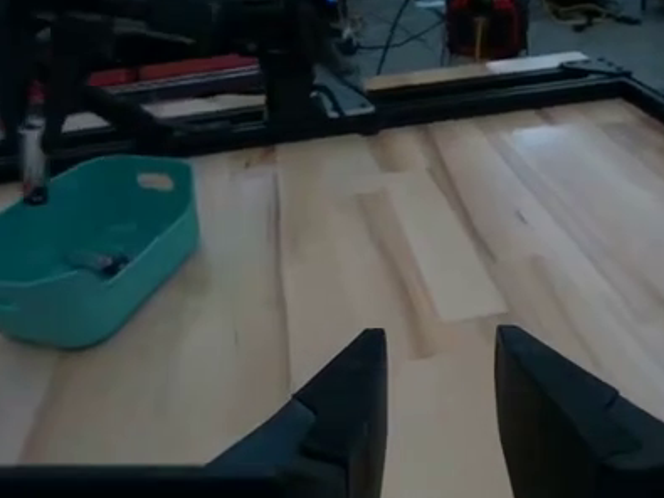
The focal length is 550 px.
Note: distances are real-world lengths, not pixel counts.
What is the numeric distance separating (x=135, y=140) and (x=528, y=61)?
0.480 metres

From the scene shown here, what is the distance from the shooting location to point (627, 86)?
573 mm

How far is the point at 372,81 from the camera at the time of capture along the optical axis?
0.690 metres

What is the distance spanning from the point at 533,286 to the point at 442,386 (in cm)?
10.3

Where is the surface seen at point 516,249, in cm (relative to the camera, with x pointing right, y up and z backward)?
(13.1, -0.1, -37.6)

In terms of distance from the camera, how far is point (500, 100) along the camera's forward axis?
0.583 meters

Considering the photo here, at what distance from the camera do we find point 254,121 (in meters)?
0.593

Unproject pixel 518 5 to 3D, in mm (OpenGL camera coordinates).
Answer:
(1171, 1521, -3338)

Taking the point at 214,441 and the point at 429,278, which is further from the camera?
the point at 429,278

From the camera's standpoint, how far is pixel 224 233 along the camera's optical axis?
442 millimetres

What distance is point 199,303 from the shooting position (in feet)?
1.211

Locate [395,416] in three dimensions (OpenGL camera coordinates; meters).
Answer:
(0.033, -0.084, -0.272)

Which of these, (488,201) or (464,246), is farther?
(488,201)

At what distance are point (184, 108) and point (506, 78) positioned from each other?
0.388 meters

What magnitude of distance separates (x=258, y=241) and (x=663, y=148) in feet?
1.222

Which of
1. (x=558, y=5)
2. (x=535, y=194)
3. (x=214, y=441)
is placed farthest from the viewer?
(x=558, y=5)

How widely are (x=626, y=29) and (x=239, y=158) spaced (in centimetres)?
398.2

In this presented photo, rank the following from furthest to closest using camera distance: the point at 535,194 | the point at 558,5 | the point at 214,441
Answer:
the point at 558,5
the point at 535,194
the point at 214,441

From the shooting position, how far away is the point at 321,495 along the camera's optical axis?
4.9 centimetres

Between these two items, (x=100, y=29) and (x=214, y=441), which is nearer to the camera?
(x=214, y=441)

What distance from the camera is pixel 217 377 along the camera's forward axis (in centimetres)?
31.1

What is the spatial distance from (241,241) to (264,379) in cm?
14.8

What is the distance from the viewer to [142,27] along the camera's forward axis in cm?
34.4
